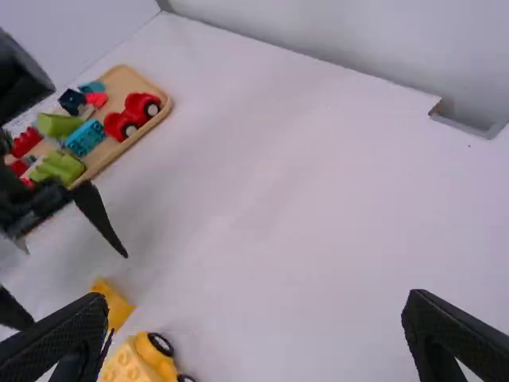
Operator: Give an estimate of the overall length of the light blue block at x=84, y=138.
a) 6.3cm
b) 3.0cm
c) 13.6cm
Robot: a) 6.3cm
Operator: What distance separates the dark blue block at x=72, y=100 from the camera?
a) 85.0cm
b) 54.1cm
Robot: b) 54.1cm
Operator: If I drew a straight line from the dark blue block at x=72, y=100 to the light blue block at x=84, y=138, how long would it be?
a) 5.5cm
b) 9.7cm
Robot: b) 9.7cm
